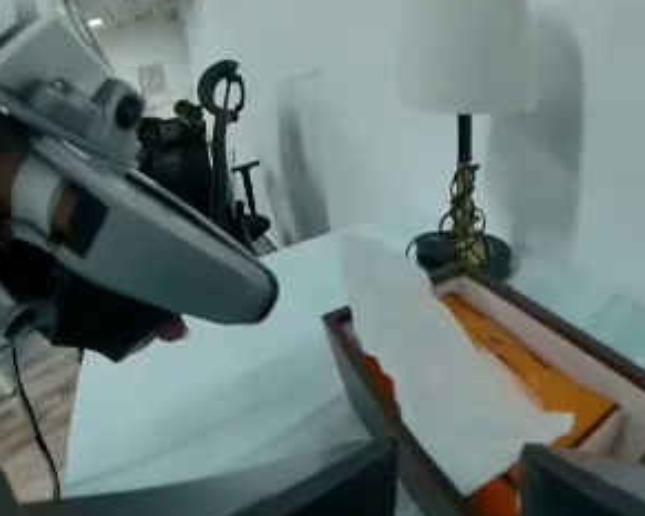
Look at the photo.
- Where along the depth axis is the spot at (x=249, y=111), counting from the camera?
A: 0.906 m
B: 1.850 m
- B
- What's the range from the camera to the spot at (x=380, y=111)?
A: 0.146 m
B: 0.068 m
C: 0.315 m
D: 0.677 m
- D
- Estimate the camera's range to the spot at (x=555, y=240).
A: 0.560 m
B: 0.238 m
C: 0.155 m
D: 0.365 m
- D
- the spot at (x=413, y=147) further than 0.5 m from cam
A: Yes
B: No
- A
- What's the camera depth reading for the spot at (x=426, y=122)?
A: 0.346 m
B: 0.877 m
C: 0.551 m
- C
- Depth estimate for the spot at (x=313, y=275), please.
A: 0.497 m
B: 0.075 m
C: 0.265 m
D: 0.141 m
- A
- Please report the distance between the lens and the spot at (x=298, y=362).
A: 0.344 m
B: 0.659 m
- A
